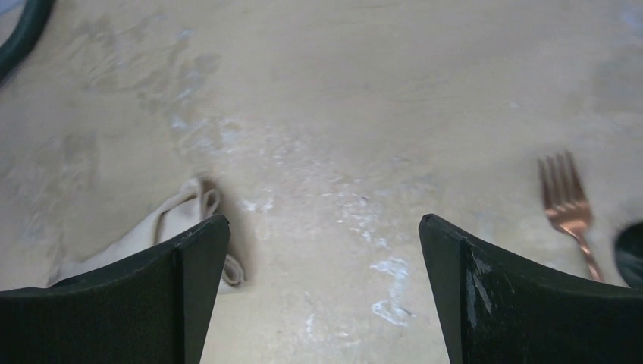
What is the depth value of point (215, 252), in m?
Estimated at 0.132 m.
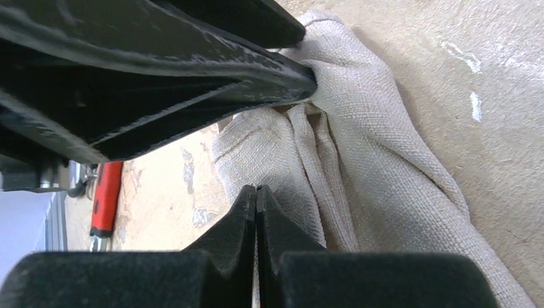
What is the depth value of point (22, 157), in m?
Estimated at 0.093 m.
